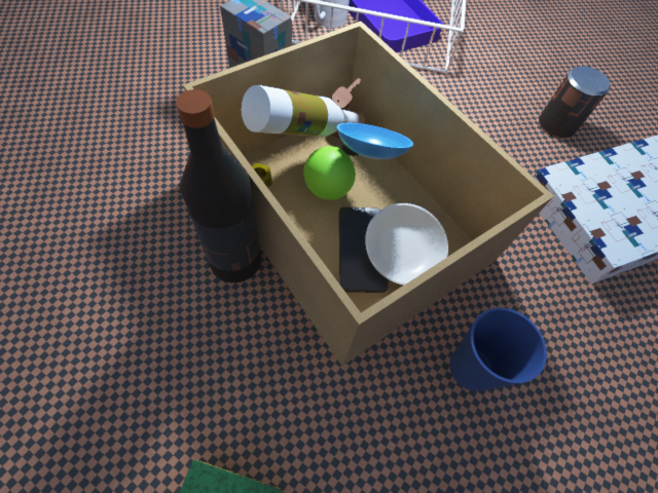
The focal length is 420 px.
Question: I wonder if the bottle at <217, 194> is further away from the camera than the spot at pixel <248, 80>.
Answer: no

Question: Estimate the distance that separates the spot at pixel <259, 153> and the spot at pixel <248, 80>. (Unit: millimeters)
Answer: 144

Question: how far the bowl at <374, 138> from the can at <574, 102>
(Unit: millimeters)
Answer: 389

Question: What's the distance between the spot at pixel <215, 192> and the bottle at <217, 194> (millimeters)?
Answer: 3

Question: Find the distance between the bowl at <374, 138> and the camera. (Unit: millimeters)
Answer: 627

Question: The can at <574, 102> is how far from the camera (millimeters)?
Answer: 735

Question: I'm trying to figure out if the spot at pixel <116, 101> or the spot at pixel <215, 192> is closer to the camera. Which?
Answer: spot at pixel <215, 192>

